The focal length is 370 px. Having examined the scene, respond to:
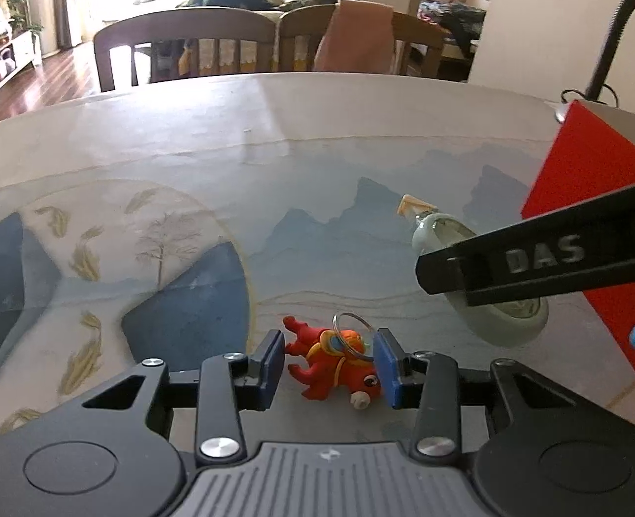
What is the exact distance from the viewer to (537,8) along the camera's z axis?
65.8cm

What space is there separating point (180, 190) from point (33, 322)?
138 millimetres

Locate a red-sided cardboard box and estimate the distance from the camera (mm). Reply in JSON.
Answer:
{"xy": [587, 160], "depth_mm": 189}

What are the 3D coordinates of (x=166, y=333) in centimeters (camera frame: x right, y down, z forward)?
(-7.6, 3.8, 17.3)

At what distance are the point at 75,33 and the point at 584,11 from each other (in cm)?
481.7

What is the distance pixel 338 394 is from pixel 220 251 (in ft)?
0.355

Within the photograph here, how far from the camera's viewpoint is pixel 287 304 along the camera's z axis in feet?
0.634

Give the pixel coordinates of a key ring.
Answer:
(332, 363)

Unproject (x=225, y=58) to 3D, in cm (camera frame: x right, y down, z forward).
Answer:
(-22.5, -47.9, 78.1)

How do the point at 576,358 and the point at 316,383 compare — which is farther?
the point at 576,358

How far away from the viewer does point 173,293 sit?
191 millimetres

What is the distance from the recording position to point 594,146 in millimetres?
180

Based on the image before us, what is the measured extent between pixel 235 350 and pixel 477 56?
1.138 m

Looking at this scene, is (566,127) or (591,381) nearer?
(591,381)

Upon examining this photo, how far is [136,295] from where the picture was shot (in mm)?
186

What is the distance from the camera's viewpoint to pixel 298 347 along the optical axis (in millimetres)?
155

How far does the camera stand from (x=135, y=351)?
0.164 metres

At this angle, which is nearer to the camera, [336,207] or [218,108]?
[336,207]

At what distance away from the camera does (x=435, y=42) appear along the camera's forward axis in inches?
32.30
